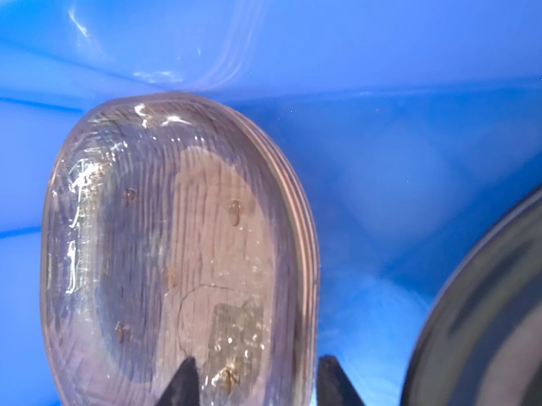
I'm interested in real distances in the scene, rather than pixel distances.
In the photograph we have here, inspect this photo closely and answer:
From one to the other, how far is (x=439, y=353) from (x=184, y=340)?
10.1 centimetres

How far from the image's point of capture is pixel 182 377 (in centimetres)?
9.0

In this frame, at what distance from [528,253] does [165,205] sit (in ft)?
0.392

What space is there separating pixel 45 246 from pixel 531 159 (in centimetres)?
19.4

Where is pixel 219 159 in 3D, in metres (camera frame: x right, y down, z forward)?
(-0.018, -0.015, 0.117)

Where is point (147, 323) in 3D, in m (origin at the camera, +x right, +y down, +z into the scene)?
(-0.057, 0.051, 0.154)

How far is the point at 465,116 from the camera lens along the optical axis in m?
0.102

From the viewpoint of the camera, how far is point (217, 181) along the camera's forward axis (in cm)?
12.4

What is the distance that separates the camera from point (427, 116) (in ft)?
0.350

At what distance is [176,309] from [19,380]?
9.9 centimetres

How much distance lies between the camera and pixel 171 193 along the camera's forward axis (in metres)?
0.137

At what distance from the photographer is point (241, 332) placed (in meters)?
0.129

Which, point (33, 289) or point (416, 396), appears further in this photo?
point (33, 289)

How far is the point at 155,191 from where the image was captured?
14.0cm

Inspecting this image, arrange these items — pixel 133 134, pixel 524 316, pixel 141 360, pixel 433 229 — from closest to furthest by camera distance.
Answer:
pixel 524 316, pixel 433 229, pixel 133 134, pixel 141 360

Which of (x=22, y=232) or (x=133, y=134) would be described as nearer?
(x=133, y=134)

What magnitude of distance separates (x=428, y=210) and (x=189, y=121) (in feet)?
0.278

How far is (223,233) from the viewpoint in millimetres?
129

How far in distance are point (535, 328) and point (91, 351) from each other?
0.172m

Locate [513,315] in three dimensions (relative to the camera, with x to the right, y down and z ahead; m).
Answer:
(0.054, 0.023, 0.078)

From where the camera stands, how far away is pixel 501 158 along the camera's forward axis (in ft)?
0.323

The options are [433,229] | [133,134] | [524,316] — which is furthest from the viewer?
[133,134]

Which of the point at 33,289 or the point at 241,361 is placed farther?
the point at 33,289
